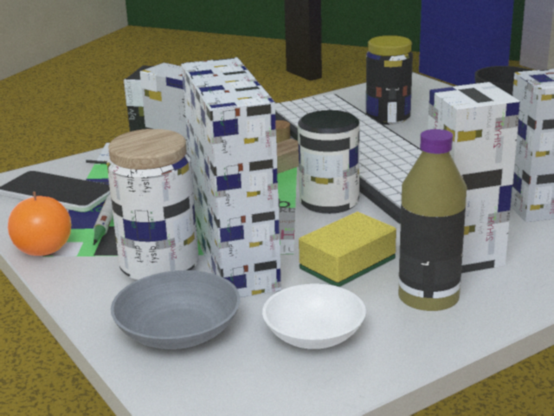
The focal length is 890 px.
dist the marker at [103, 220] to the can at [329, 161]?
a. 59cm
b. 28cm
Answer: b
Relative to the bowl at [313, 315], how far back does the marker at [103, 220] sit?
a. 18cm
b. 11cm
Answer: a
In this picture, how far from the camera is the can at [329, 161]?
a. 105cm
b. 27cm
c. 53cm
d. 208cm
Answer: a
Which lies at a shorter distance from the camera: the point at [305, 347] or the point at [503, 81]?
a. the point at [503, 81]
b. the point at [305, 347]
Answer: b
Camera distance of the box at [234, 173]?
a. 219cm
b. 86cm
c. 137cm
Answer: b
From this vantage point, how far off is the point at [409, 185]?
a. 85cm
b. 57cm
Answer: a
